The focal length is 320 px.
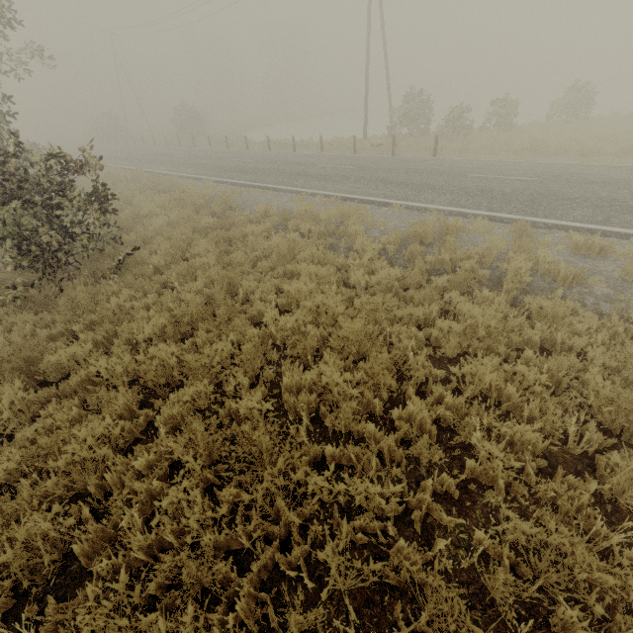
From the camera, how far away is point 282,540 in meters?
3.07

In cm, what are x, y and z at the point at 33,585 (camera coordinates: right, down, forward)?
(-266, 252, 297)

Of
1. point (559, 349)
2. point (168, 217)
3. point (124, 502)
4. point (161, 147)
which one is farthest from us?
point (161, 147)

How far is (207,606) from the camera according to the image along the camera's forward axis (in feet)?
8.98

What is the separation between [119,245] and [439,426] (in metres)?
9.17

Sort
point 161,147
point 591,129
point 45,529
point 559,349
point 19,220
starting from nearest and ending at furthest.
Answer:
1. point 45,529
2. point 559,349
3. point 19,220
4. point 591,129
5. point 161,147

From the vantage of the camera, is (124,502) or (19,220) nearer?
(124,502)

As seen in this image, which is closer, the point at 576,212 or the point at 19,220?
the point at 19,220

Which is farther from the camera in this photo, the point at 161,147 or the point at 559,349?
the point at 161,147

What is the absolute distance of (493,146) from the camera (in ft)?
54.6

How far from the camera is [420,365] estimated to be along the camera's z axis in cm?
449

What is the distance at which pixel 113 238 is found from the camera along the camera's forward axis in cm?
851

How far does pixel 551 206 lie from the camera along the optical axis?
8.72 metres

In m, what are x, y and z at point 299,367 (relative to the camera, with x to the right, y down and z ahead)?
(-0.28, 0.81, 5.04)

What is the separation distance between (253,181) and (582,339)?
14.0m

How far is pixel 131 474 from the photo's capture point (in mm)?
3541

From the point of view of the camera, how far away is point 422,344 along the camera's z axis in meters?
5.15

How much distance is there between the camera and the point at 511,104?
1956 centimetres

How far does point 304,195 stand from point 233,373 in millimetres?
9630

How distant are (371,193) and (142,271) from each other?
8003 mm

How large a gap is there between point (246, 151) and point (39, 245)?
19740 mm

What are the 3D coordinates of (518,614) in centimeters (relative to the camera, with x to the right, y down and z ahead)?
(162, 239, 253)
